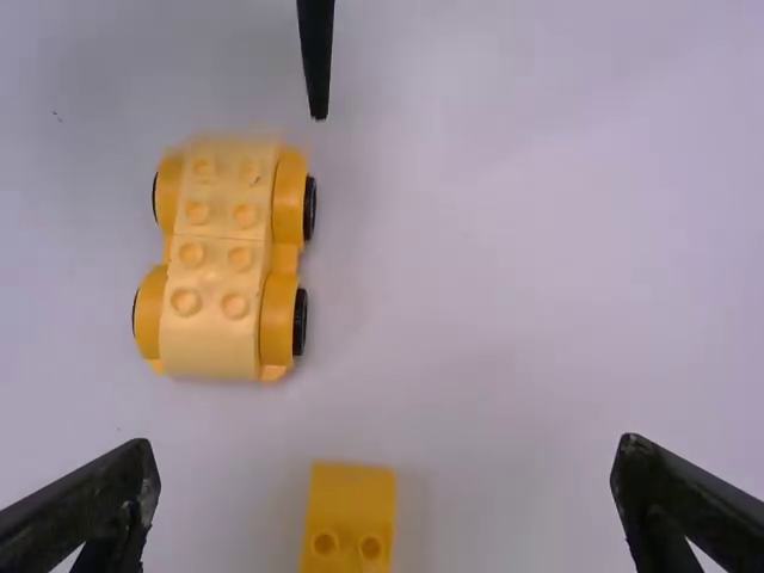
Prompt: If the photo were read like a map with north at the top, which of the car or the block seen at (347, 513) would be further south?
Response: the block

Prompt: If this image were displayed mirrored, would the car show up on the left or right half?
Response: right

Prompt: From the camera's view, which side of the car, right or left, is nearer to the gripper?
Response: right

